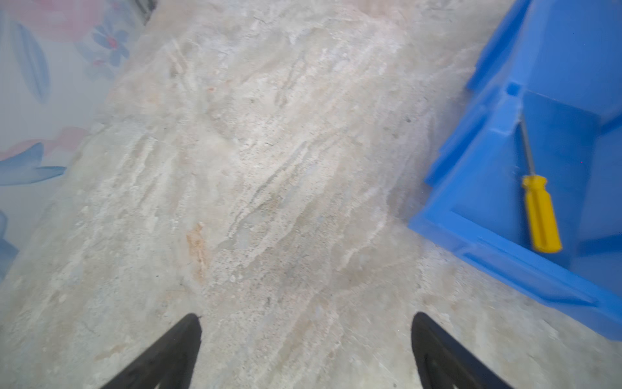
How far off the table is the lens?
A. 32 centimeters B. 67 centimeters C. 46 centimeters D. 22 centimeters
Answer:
D. 22 centimeters
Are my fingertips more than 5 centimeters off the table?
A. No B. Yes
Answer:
B. Yes
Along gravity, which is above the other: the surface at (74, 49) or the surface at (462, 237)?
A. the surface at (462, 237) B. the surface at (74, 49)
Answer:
A. the surface at (462, 237)
